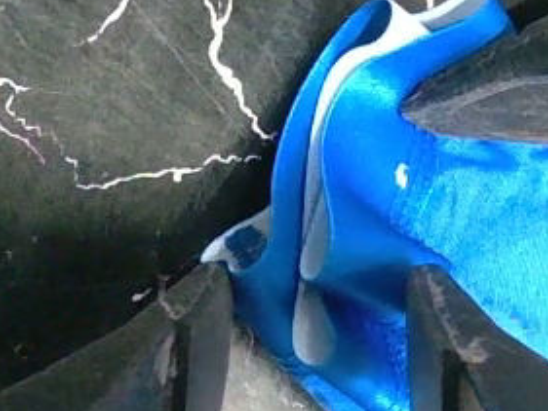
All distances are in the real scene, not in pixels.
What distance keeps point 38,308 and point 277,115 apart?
0.056 m

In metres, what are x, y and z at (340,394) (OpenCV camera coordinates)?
(0.013, 0.036, 0.161)

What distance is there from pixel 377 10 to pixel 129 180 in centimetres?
6.0

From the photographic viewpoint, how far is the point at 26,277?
13.3 centimetres

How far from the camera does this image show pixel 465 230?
0.592ft

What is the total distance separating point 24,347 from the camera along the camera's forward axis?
135 millimetres

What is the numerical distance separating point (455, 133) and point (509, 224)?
0.101ft

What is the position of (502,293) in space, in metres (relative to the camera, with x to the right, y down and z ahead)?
(0.053, 0.020, 0.190)

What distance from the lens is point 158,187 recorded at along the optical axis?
0.479 feet

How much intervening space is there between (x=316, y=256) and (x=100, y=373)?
0.208 feet

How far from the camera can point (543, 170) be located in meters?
0.196

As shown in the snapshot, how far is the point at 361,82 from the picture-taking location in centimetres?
16.1

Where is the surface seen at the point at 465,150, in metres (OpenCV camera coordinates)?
(0.042, -0.012, 0.182)

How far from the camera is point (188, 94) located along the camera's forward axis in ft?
0.483

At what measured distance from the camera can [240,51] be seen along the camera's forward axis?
0.503 ft

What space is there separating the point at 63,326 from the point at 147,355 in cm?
4.2

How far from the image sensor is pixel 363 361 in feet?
0.514

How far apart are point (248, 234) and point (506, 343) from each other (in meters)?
0.066
